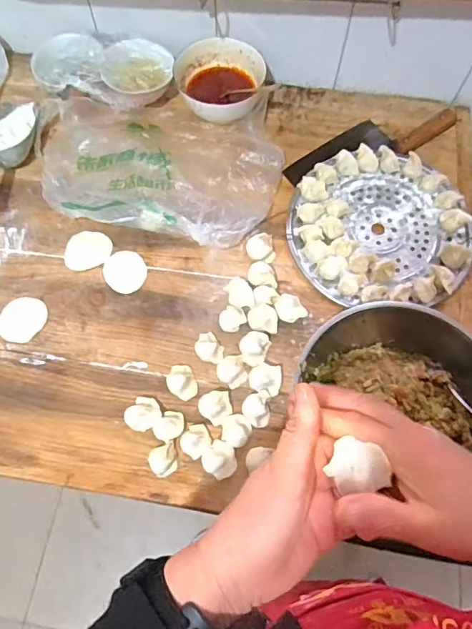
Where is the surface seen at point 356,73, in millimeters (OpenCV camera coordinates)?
(205, -409, 806)

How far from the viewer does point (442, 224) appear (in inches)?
27.17

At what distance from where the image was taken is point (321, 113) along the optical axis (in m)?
0.794

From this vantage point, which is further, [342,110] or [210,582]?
[342,110]

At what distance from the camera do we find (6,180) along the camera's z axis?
0.748 meters

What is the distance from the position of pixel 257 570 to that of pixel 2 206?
673mm

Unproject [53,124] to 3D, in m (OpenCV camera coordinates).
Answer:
(-0.302, -0.313, 0.782)

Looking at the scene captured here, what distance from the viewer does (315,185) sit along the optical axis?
701 millimetres

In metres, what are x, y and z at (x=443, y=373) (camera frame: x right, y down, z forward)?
(0.245, 0.070, 0.559)

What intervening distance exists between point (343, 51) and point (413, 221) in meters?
0.315

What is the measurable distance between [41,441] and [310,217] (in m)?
0.474

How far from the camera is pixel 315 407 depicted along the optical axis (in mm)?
287

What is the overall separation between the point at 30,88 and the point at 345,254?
623 mm

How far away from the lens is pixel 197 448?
0.562m

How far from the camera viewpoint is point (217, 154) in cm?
71.7

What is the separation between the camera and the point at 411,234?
0.695m

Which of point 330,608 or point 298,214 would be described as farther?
point 298,214

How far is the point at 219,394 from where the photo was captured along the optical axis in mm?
588

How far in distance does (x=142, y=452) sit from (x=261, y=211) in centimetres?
37.2

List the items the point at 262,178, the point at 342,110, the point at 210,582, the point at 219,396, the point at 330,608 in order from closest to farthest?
1. the point at 210,582
2. the point at 330,608
3. the point at 219,396
4. the point at 262,178
5. the point at 342,110

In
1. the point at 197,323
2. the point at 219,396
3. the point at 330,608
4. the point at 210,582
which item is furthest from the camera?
the point at 197,323

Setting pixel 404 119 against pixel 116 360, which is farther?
pixel 404 119

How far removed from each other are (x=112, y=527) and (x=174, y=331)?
0.819 m
